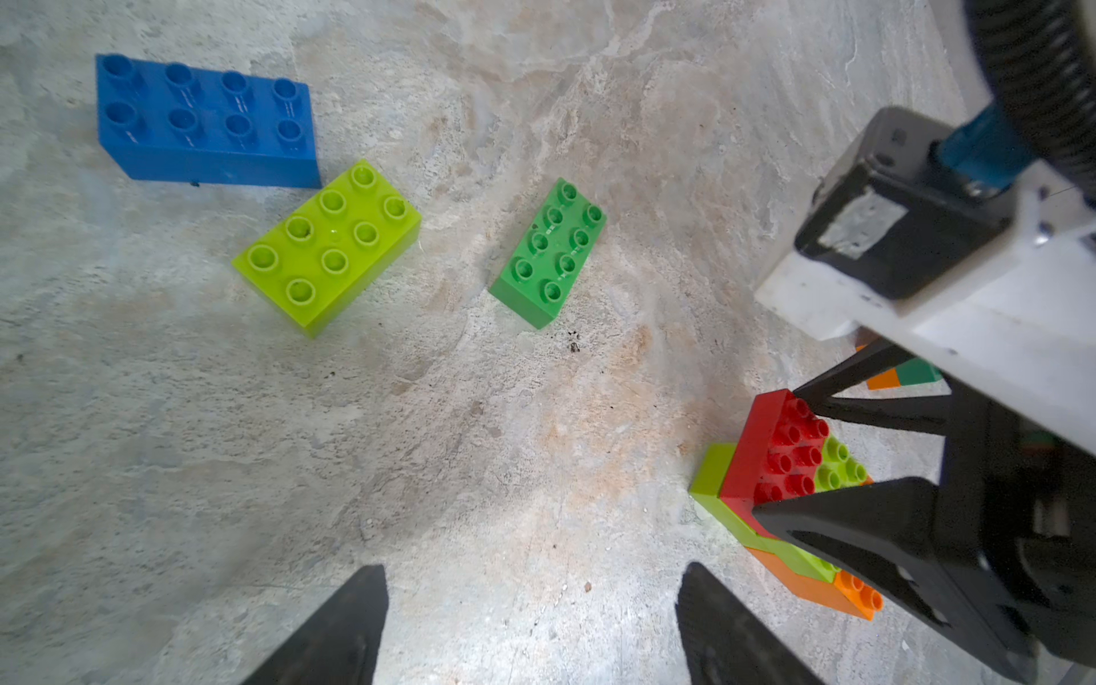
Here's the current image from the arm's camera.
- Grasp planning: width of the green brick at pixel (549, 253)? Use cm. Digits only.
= 3.0
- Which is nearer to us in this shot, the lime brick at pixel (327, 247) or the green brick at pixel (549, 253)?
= lime brick
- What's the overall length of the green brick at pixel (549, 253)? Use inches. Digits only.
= 2.6
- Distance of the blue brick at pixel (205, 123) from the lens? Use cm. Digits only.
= 13.3
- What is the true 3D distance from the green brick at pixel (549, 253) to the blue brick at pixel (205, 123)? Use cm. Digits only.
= 13.3
